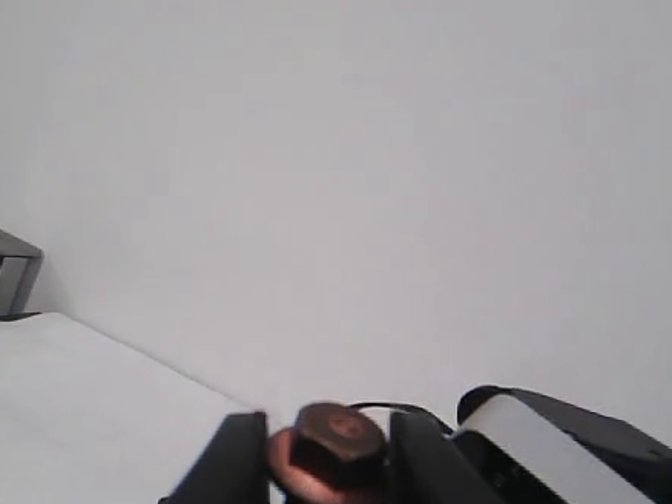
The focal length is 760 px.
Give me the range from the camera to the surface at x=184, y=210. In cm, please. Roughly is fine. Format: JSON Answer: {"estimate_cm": 84}
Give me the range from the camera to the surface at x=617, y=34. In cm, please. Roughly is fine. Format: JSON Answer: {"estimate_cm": 73}
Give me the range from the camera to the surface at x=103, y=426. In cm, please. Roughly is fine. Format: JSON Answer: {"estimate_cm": 63}
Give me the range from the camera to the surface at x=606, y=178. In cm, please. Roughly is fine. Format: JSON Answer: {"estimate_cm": 74}
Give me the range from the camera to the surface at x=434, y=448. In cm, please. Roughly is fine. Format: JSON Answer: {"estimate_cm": 10}
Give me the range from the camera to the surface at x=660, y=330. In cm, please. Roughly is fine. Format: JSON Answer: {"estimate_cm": 72}
